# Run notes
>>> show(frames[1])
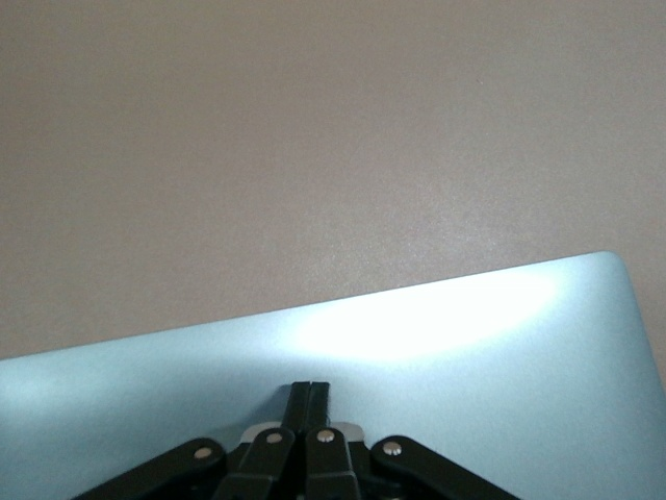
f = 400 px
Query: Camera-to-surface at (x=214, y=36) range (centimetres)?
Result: roughly 20.7 cm
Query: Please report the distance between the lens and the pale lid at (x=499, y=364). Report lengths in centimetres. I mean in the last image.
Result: roughly 18.4 cm
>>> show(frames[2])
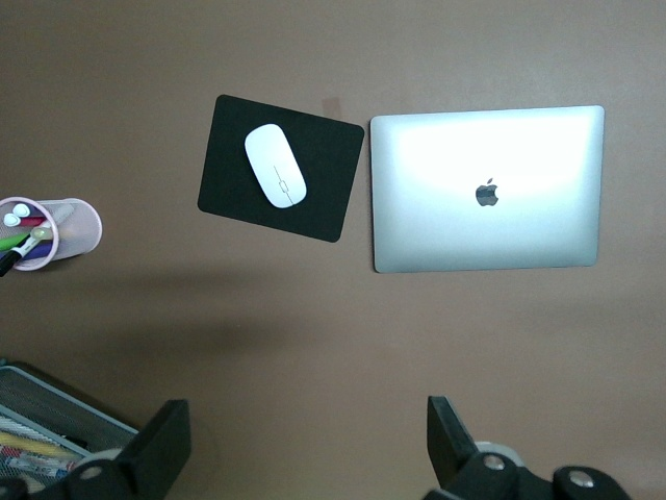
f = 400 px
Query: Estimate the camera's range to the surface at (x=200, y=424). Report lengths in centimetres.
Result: roughly 61.6 cm
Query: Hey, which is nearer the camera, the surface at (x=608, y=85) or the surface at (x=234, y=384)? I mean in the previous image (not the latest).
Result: the surface at (x=234, y=384)
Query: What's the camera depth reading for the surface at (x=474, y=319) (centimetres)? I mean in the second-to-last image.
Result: roughly 18.8 cm
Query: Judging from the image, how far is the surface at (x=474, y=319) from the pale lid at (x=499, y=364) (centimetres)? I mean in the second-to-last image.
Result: roughly 2.4 cm
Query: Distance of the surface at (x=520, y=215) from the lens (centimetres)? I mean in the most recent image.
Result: roughly 54.1 cm
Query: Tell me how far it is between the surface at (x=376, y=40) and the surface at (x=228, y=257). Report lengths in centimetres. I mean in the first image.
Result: roughly 14.1 cm
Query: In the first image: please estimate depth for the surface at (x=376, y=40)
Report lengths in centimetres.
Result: roughly 21.7 cm
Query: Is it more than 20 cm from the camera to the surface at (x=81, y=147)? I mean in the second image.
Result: yes
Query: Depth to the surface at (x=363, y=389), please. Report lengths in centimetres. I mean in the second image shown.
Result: roughly 59.5 cm
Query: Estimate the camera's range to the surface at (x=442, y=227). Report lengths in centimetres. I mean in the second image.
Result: roughly 54.7 cm
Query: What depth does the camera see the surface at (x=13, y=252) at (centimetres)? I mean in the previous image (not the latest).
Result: roughly 17.6 cm
